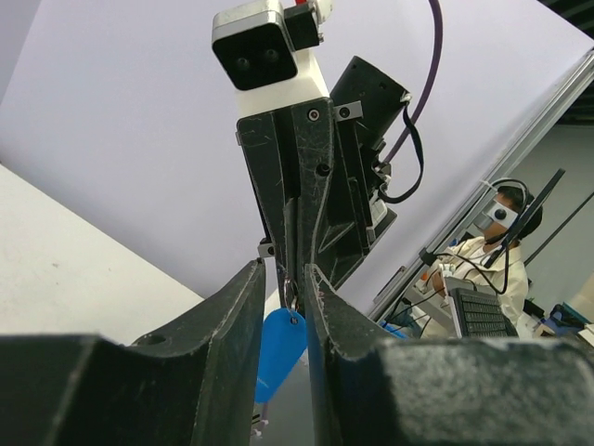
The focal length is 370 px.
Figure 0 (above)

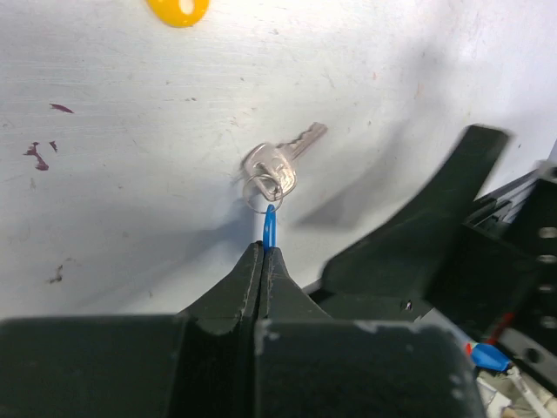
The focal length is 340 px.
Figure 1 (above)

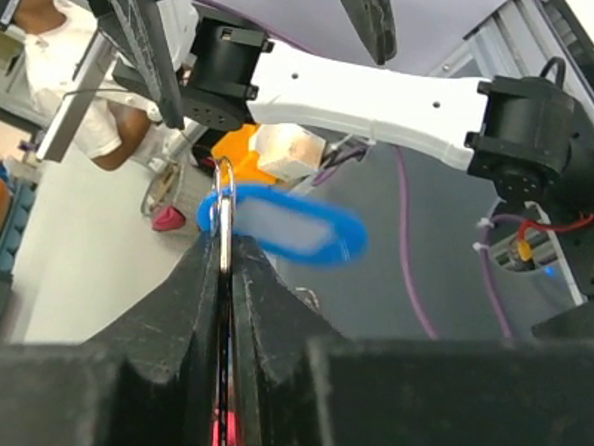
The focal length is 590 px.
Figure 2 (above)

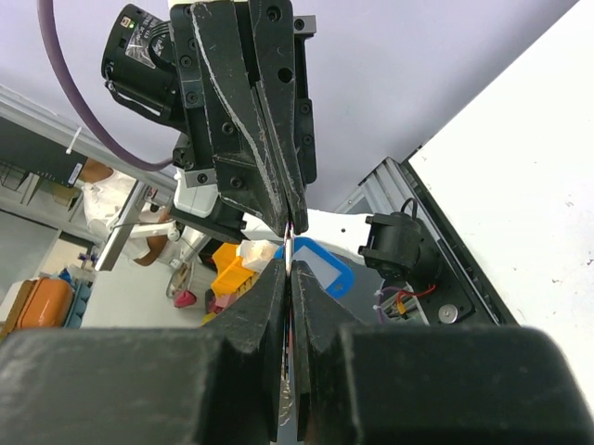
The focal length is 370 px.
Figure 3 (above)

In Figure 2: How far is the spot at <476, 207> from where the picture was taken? I'd say 0.659 meters.
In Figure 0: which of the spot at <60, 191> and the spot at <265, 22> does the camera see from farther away The spot at <60, 191> is further away.
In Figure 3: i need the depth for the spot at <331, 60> Close to 0.634 meters.
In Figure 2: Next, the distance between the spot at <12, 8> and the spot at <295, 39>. 0.413 meters or so.
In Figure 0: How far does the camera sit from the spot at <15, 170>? That's 0.895 meters.
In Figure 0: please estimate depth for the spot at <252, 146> I'd say 0.208 meters.
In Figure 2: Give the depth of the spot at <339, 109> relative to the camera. It's roughly 0.494 meters from the lens.
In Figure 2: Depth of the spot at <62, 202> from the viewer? 2.671 meters.
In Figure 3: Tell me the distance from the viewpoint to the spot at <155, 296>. About 2.762 meters.
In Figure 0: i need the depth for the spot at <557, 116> It's 0.723 meters away.
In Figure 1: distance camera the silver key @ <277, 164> 0.165 meters.
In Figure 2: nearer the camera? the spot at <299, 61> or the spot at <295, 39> The spot at <299, 61> is closer.
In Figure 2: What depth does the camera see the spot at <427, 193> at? Roughly 0.729 meters.
